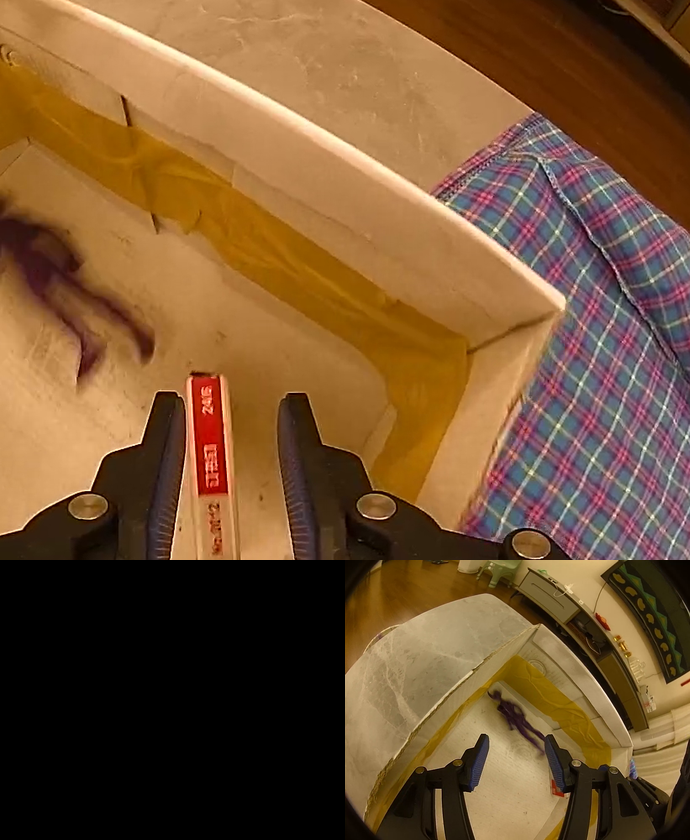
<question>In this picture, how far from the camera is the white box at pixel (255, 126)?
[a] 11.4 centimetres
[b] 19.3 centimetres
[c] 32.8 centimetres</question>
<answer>[a]</answer>
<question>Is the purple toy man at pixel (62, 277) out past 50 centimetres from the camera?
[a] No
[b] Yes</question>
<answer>[a]</answer>
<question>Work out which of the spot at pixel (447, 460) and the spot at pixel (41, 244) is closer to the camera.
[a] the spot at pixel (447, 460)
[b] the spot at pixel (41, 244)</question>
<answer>[a]</answer>
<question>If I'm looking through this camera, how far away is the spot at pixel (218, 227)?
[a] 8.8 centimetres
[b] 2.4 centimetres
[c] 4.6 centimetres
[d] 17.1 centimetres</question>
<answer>[d]</answer>
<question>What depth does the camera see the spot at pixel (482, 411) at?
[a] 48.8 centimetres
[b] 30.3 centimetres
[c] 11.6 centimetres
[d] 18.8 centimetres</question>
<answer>[c]</answer>
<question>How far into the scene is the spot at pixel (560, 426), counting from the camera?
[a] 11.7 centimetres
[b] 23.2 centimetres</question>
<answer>[b]</answer>
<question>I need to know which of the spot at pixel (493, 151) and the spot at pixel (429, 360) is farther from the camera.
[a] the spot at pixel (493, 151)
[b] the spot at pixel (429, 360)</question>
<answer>[a]</answer>
